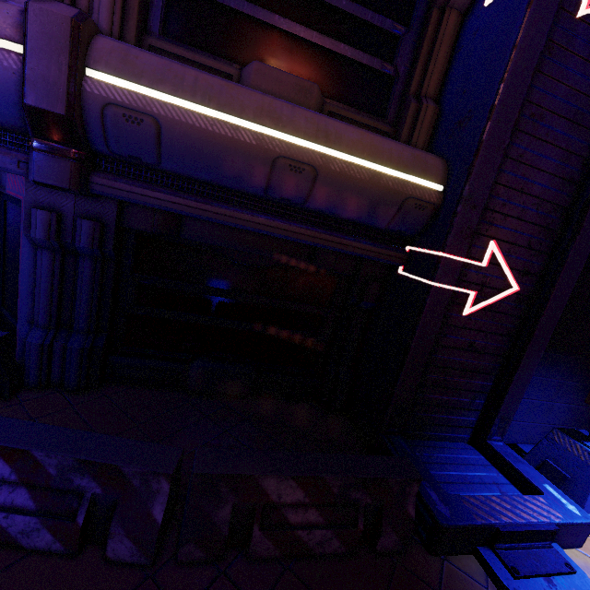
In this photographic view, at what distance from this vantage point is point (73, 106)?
3.05 m

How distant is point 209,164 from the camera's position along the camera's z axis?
143 inches

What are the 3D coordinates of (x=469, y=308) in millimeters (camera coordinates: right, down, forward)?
(2737, 209, 4621)

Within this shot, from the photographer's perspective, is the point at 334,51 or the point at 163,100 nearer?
the point at 163,100

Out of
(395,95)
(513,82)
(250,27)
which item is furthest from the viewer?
(395,95)

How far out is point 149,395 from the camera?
15.9ft

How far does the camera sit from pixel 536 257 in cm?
463

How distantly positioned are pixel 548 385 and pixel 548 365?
0.48 metres

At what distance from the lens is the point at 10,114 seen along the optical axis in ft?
10.4

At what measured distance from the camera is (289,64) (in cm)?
449

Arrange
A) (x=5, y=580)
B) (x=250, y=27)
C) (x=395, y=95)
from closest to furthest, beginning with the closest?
(x=5, y=580) → (x=250, y=27) → (x=395, y=95)

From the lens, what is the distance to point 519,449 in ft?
19.1

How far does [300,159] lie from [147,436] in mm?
4212

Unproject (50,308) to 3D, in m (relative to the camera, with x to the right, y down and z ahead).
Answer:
(-3.57, 0.19, 4.30)

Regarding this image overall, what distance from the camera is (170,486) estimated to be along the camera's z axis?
8.64 ft

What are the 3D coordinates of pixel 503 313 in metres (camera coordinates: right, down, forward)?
(3.39, 0.31, 4.79)

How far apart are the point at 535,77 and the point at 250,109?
148 inches

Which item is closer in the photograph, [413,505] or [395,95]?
[413,505]

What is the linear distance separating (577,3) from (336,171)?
3.68m

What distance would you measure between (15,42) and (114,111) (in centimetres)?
99

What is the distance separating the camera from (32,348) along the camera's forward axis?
425cm

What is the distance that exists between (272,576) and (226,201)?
4.24 m

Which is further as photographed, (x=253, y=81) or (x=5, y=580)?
(x=253, y=81)
